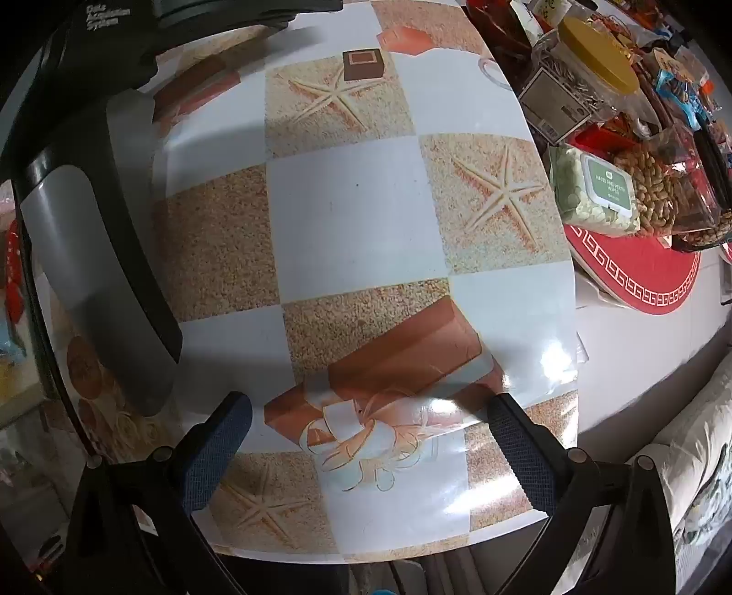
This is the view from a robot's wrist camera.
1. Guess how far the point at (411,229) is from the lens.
around 111 millimetres
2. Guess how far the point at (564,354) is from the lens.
around 113 millimetres
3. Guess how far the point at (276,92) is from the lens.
around 107 millimetres
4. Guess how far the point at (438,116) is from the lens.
around 108 millimetres
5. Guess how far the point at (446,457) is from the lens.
around 113 millimetres
